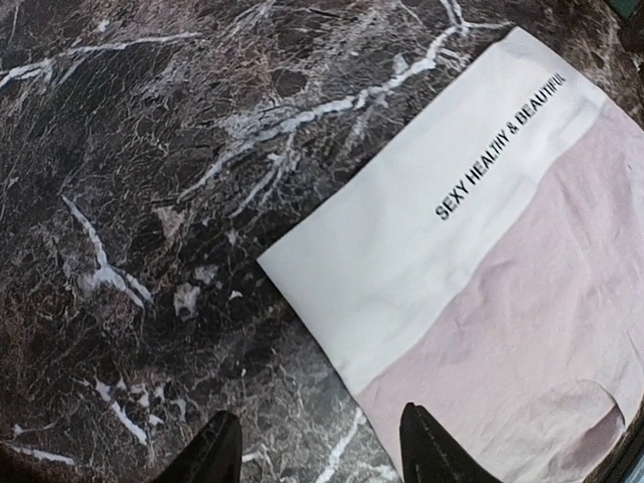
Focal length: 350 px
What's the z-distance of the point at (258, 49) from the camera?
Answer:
It's roughly 15.2 centimetres from the lens.
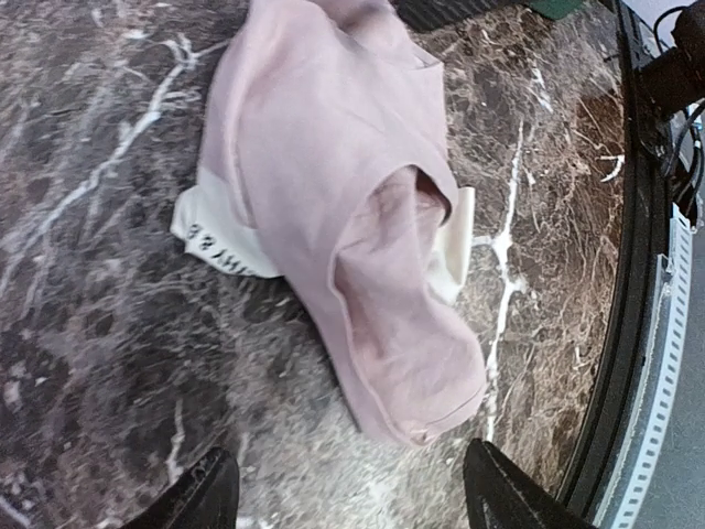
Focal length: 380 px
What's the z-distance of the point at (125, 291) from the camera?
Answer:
It's roughly 16.3 centimetres from the lens.
